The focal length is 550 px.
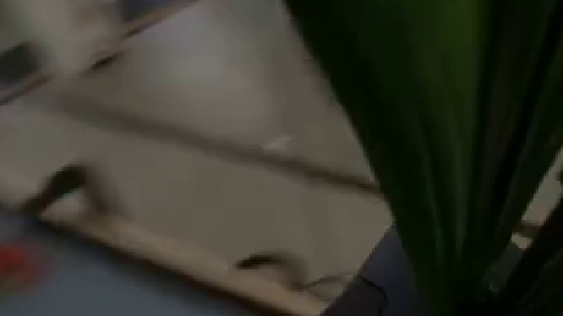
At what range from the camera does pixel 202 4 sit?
372.5 centimetres

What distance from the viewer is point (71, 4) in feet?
9.695

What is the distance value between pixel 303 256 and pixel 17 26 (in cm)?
299.3

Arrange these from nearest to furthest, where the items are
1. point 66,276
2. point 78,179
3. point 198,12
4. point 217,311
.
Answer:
point 217,311 → point 66,276 → point 78,179 → point 198,12

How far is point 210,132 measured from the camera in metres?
2.467

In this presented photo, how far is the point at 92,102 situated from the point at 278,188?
4.155ft

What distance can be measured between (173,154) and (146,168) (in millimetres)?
115

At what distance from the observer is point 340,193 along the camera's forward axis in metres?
1.975

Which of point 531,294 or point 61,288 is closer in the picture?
point 531,294

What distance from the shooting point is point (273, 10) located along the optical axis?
345.9 cm

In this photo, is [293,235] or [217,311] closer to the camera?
[217,311]

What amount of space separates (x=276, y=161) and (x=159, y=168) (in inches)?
18.71

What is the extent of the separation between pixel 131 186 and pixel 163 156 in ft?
0.652

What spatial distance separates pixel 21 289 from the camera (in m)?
0.645

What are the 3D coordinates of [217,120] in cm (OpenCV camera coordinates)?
(-27.1, -16.7, 253.6)

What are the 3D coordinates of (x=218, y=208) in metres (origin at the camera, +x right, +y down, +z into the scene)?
(-0.211, 0.179, 2.044)

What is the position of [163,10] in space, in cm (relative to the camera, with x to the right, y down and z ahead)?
(-74.5, -95.6, 373.5)

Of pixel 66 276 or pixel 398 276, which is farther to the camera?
pixel 66 276

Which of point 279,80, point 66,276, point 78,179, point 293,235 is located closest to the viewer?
point 66,276

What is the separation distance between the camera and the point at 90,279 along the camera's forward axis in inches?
25.08

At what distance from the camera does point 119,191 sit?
224.1cm

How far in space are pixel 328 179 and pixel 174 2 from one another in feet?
7.425

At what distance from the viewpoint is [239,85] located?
9.072 ft
